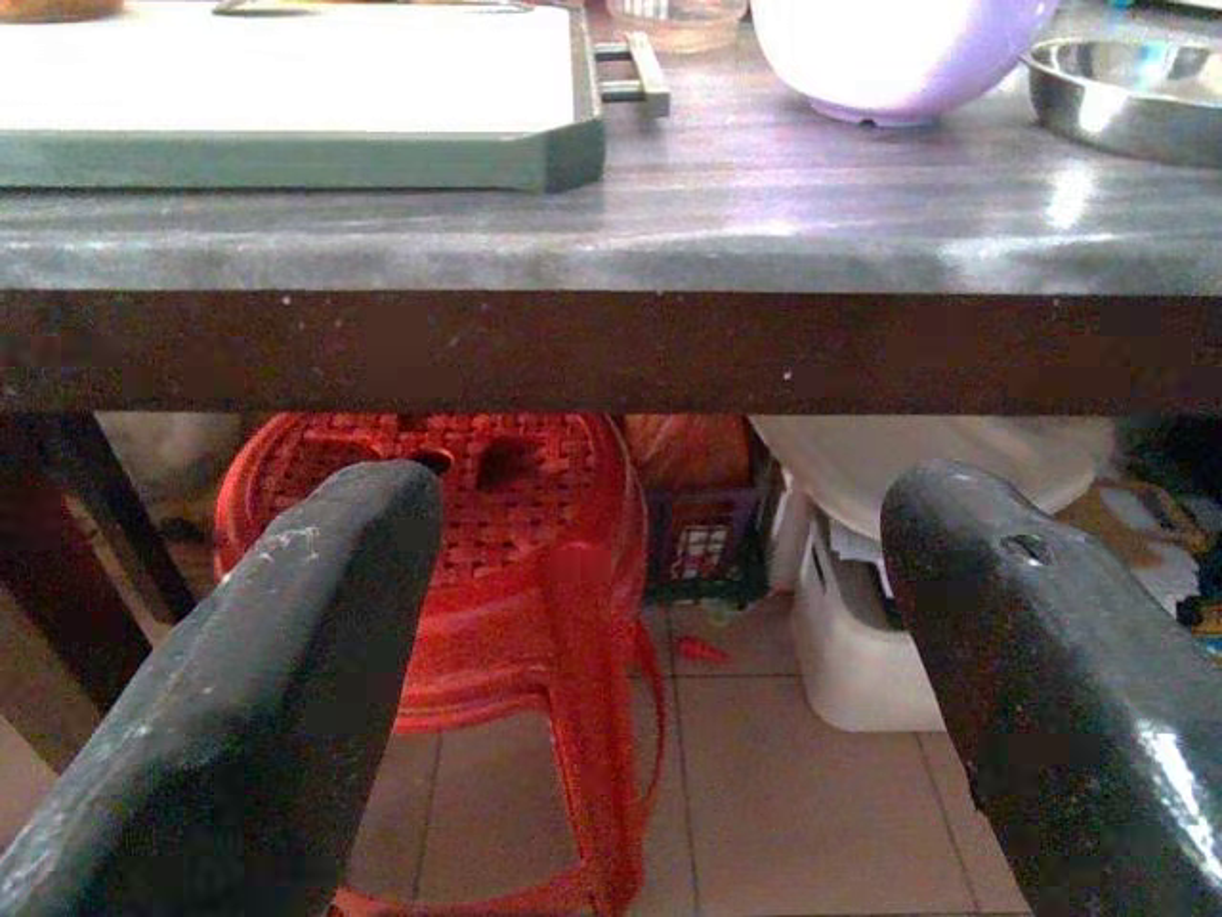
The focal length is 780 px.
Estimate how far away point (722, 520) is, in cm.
97.7
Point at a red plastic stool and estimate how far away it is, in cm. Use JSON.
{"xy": [527, 619], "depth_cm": 49.4}
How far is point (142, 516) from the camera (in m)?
0.882
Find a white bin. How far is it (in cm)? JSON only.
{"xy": [863, 673], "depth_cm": 84.7}
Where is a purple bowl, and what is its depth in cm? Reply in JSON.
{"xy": [884, 62], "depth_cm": 32.8}
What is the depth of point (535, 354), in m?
0.285
